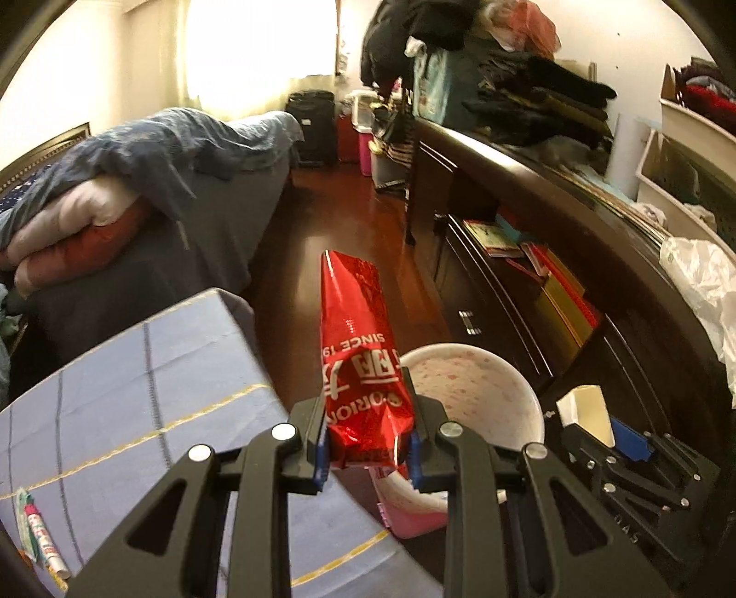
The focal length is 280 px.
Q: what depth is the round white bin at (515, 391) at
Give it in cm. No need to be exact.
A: 33 cm
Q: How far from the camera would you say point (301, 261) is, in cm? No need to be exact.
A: 125 cm
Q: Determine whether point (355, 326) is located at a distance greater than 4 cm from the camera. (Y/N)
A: Y
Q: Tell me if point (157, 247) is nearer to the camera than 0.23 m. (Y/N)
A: N
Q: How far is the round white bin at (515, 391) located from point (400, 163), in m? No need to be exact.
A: 1.54 m
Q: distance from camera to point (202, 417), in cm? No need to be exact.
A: 19 cm
